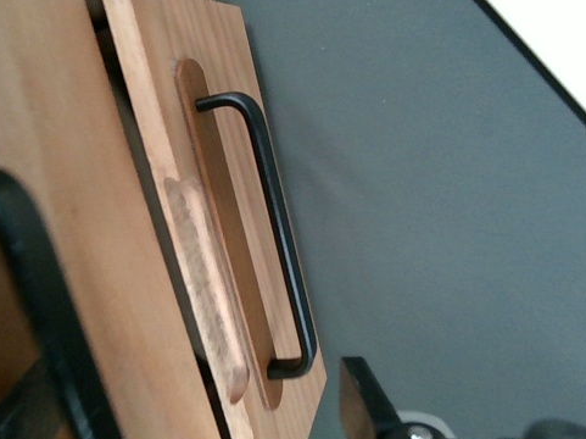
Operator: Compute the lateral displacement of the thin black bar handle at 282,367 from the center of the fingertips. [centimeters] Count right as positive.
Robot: 4.2
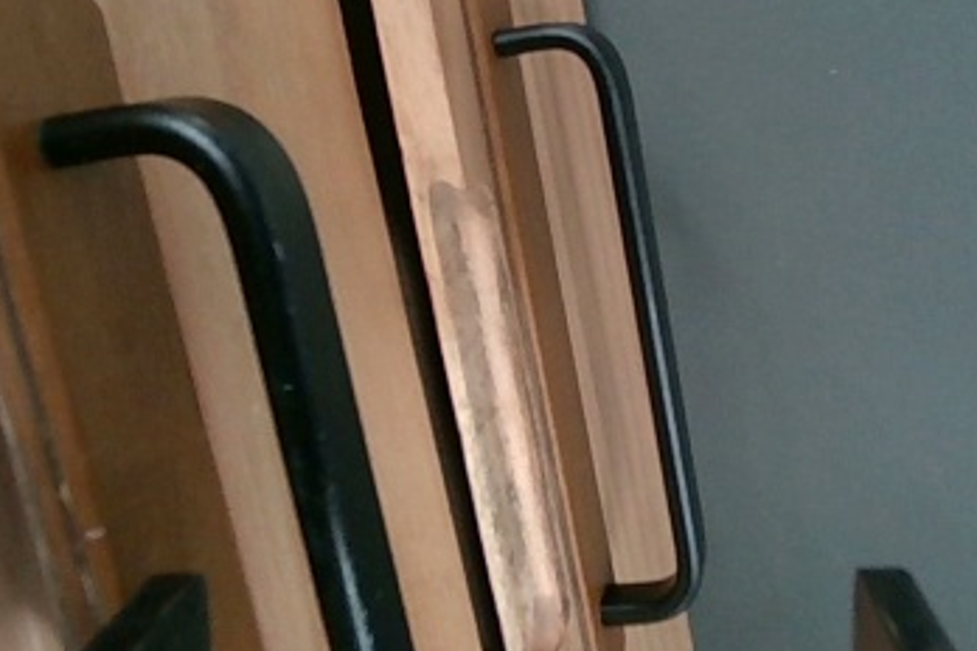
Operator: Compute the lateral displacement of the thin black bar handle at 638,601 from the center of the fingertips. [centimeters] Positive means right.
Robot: 2.2
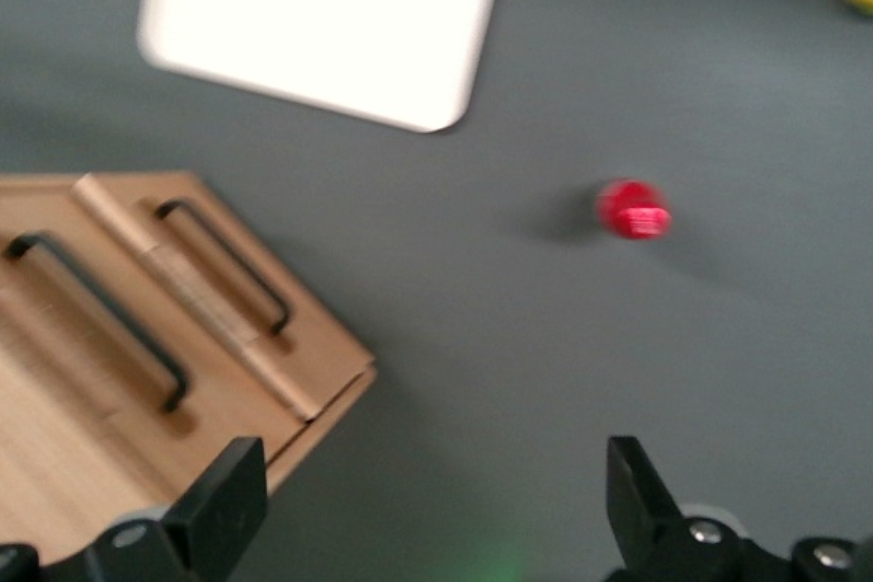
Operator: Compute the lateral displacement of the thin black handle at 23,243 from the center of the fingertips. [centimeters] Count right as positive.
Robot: -31.2
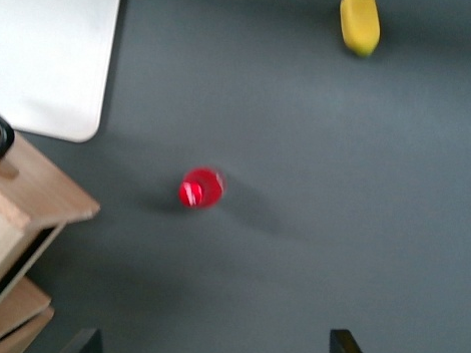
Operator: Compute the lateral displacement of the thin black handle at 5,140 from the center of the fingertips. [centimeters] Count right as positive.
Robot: -19.8
